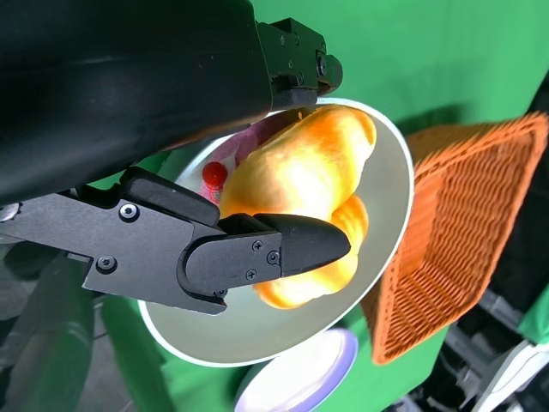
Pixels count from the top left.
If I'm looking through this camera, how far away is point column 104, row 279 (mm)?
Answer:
94 millimetres.
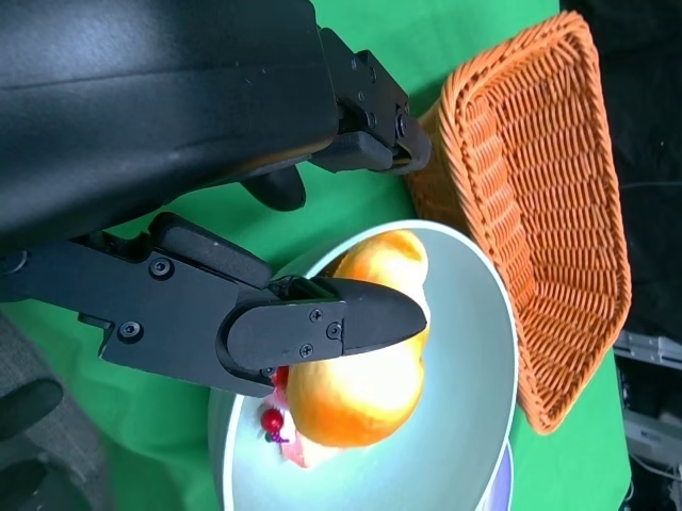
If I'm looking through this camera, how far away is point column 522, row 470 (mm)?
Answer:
483 millimetres.
